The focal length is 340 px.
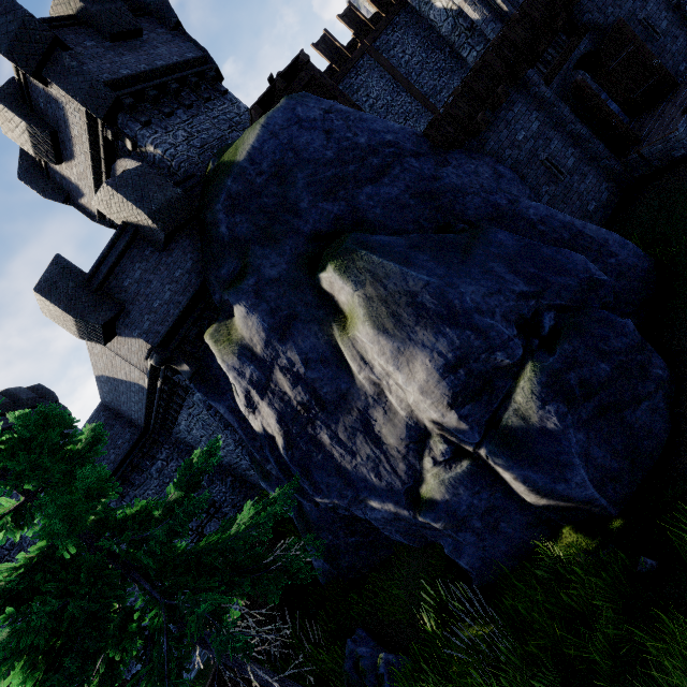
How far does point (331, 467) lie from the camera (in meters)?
7.54

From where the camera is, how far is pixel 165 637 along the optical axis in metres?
5.29

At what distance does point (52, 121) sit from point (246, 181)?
766cm

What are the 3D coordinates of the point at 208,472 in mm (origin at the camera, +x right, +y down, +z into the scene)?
(-2623, 2518, 6688)

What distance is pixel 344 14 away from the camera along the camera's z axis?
1695cm

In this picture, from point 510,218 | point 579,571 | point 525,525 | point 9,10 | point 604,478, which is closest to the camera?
point 579,571

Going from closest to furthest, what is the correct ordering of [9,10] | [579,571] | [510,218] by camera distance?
[579,571] → [510,218] → [9,10]

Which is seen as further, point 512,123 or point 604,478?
point 512,123

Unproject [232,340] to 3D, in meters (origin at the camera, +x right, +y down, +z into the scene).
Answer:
(-2.75, -0.07, 8.49)

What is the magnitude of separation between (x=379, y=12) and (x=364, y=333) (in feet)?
64.7

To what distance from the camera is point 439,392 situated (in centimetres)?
613

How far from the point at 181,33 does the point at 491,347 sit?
52.6 ft

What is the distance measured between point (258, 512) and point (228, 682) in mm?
3259

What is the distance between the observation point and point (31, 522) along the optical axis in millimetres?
6684

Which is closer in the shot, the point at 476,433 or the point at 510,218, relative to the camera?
the point at 476,433

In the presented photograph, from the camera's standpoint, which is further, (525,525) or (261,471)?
(261,471)

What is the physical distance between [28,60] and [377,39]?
1400cm

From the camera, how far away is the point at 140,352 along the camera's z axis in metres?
10.7

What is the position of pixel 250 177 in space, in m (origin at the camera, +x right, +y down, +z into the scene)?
(-2.51, -4.48, 9.27)

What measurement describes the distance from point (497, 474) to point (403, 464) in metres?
1.72

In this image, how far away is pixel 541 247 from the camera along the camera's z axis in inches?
280

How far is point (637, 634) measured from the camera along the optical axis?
3.79 meters

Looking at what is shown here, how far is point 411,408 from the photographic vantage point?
22.0 ft
